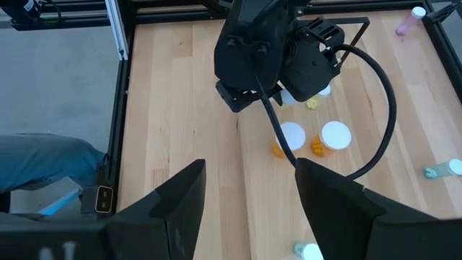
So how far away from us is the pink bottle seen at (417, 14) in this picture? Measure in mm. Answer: Estimated at 503 mm.
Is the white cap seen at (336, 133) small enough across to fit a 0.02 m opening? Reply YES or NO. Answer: NO
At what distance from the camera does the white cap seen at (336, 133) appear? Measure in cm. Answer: Close to 35.5 cm.
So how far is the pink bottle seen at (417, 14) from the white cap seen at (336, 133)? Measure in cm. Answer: Estimated: 38.7 cm.
